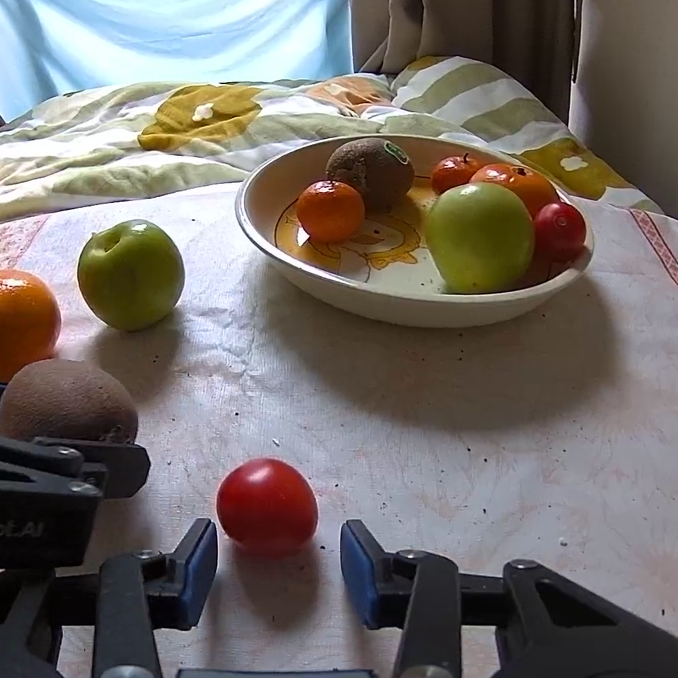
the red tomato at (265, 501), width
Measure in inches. Something like 1.1 in.
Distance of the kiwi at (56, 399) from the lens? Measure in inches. Depth: 6.5 in.
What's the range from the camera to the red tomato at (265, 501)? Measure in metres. Around 0.135 m.
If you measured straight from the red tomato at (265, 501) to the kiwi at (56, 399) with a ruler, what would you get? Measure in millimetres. ~83 mm
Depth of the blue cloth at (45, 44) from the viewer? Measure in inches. 45.4 in.
